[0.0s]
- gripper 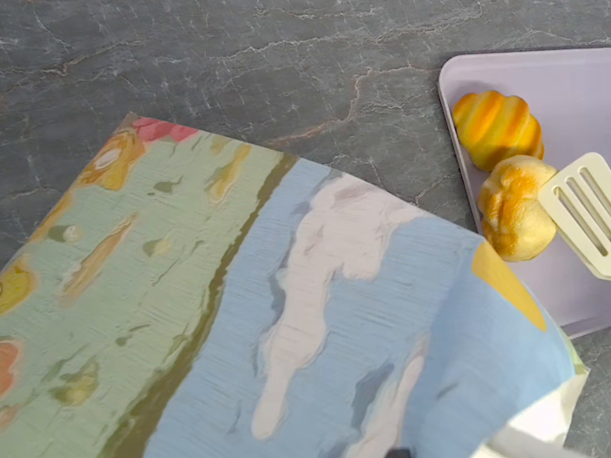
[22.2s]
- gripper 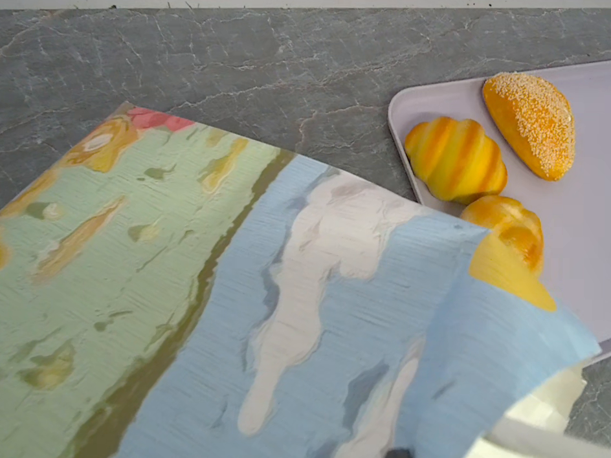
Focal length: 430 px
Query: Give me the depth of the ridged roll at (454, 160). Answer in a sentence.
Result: The ridged roll at (454, 160) appears at a camera distance of 13.2 in.
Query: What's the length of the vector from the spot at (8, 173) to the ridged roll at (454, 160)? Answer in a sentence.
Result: From the spot at (8, 173) to the ridged roll at (454, 160) it is 12.9 in.
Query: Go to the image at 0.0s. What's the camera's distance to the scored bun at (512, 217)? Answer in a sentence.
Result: The scored bun at (512, 217) has a depth from the camera of 13.0 in.
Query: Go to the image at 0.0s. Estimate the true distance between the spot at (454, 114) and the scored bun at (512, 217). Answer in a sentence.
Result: distance from the spot at (454, 114) to the scored bun at (512, 217) is roughly 4.3 in
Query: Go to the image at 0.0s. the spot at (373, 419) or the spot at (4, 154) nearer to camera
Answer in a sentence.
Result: Between the spot at (373, 419) and the spot at (4, 154), the one more in the foreground is the spot at (373, 419).
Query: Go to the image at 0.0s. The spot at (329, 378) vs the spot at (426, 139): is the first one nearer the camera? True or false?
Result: true
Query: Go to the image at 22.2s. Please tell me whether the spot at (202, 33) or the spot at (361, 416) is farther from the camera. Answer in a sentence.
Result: Comparing the spot at (361, 416) and the spot at (202, 33), the more distant object is the spot at (202, 33).
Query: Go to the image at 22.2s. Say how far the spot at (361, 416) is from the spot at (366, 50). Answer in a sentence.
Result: The straight-line distance between the spot at (361, 416) and the spot at (366, 50) is 14.6 in.
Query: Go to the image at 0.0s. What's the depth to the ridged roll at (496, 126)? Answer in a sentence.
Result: The range from the camera to the ridged roll at (496, 126) is 13.9 in.
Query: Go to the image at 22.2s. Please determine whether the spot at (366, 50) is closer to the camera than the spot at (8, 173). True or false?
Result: false
